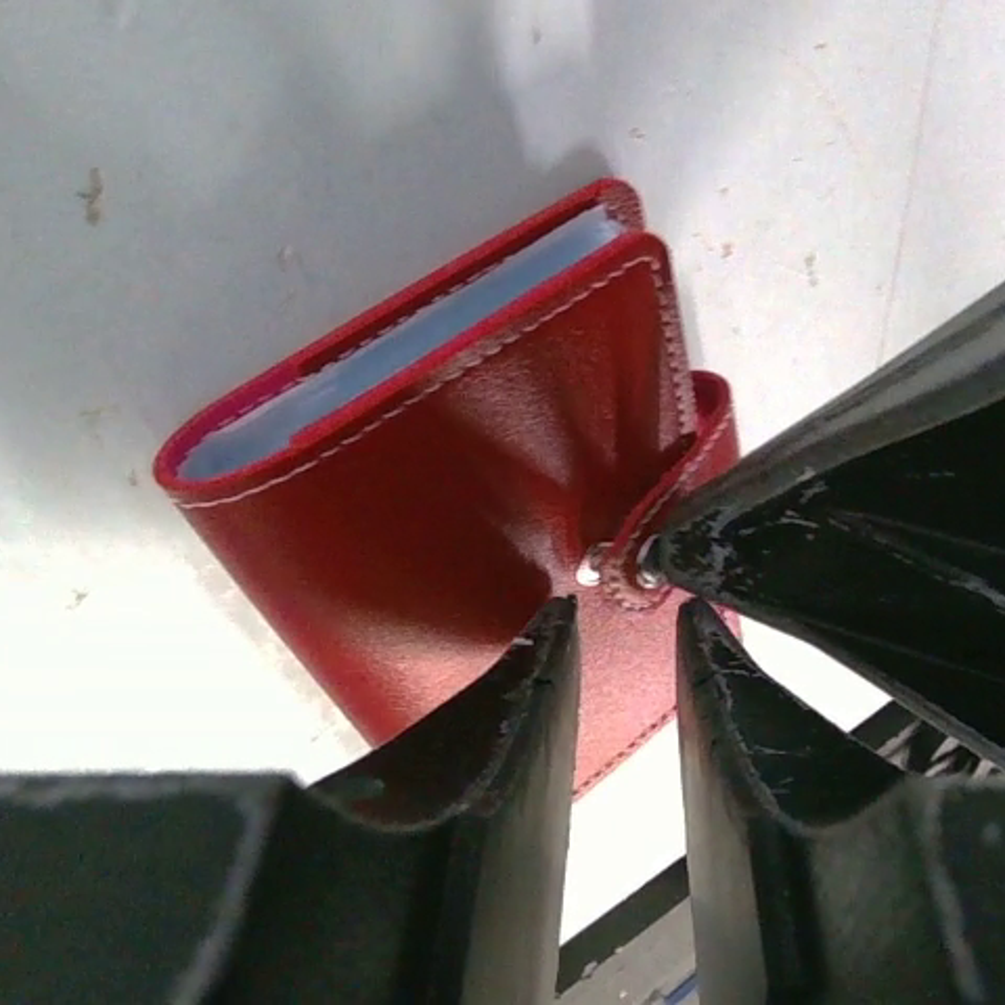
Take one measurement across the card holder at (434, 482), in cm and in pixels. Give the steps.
Real span ≈ 8.4 cm
Edge pixels: (297, 657), (729, 401)
Span in pixels = √((729 − 297)² + (657 − 401)²) = 502 px
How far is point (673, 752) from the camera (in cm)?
24.2
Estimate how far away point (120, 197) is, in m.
0.098
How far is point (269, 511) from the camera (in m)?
0.110
